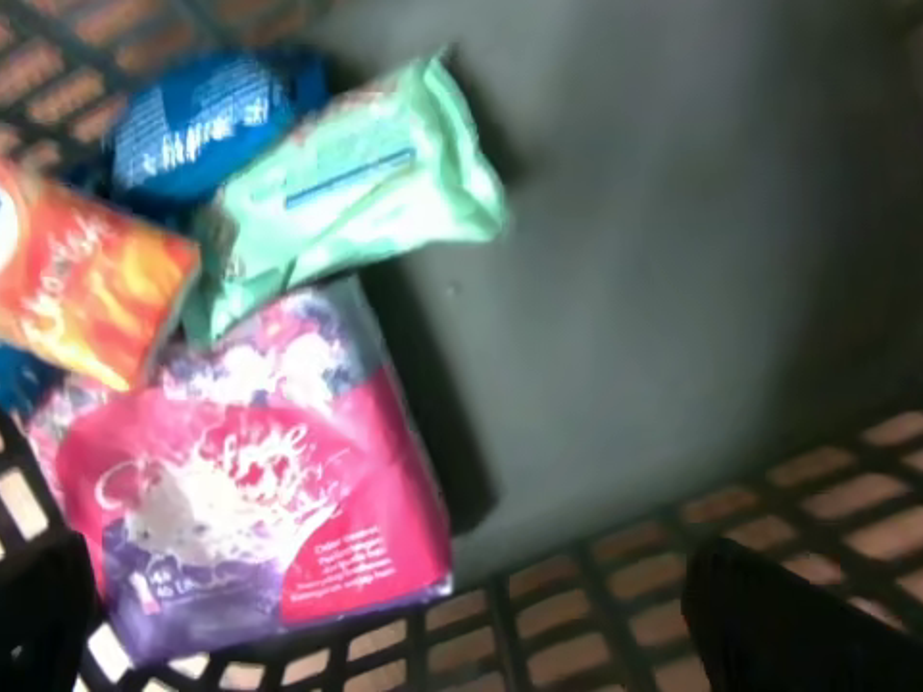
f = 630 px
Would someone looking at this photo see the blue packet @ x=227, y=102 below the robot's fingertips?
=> No.
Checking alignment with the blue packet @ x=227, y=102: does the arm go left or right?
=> left
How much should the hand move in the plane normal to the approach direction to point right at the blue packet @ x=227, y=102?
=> It's 2.1 inches left and 2.1 inches up.
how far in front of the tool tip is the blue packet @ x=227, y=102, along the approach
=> About 6.1 inches along the axis.
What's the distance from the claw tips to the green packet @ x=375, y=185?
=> About 5.5 inches.
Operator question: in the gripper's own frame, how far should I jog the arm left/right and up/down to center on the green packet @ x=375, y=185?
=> Shift 0.1 inches left and 1.2 inches up.
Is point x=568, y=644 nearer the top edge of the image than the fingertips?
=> No.
